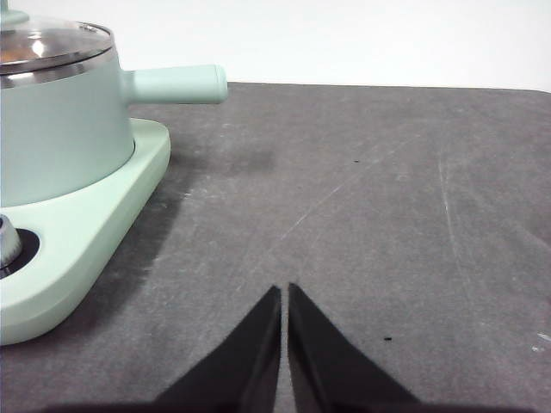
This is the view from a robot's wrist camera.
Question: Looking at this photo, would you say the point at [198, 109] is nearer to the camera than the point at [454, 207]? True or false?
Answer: False.

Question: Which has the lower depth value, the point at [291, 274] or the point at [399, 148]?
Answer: The point at [291, 274].

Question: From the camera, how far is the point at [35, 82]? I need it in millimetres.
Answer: Around 239 mm.

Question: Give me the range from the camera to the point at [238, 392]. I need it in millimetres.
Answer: Around 69 mm.

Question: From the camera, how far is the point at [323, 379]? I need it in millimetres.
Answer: Around 73 mm.

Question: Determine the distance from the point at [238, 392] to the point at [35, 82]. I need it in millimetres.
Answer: Around 247 mm.

